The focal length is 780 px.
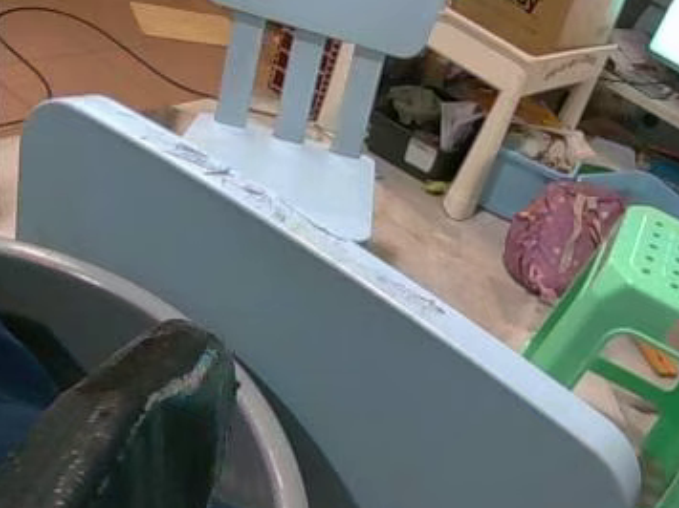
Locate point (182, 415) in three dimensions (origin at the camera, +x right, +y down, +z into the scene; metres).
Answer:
(-0.017, 0.018, 0.084)

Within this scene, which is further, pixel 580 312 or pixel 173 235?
pixel 580 312

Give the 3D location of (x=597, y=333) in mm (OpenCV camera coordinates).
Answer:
(303, 92, 867)

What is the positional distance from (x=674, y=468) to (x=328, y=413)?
0.941 m

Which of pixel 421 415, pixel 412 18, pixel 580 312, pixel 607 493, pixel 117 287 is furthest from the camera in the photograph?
pixel 412 18

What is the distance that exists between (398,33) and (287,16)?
0.148 metres

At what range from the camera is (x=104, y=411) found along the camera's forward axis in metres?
0.074

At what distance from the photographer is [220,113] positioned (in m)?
1.090

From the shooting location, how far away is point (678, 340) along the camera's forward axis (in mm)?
841

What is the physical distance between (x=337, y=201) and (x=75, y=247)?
0.610m

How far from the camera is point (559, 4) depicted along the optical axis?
4.728 ft

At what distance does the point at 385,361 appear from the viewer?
13.47 inches

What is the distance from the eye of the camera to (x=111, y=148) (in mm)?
395

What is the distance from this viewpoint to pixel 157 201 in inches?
15.28

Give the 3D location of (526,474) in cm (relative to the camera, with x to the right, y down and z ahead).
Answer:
(8.0, 9.4, 31.5)

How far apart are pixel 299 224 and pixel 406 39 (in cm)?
74.5

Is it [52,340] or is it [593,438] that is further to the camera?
[52,340]

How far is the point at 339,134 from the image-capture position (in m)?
1.104

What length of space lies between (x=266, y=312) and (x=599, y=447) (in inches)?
6.51

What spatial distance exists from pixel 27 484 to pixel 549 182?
4.914 feet

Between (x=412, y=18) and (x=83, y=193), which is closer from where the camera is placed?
(x=83, y=193)

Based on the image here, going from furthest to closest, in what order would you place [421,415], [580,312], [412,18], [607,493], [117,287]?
1. [412,18]
2. [580,312]
3. [117,287]
4. [421,415]
5. [607,493]

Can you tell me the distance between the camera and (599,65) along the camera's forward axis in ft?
5.360
